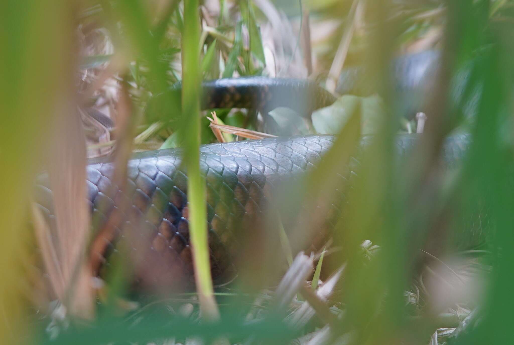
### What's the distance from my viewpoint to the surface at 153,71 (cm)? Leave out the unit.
14.8

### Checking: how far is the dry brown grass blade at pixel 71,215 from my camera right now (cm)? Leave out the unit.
17.0

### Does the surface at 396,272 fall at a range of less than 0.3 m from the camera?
Yes

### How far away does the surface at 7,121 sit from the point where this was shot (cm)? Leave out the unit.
13.2

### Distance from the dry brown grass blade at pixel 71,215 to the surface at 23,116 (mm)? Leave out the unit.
47

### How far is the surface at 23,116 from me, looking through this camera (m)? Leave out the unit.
0.132

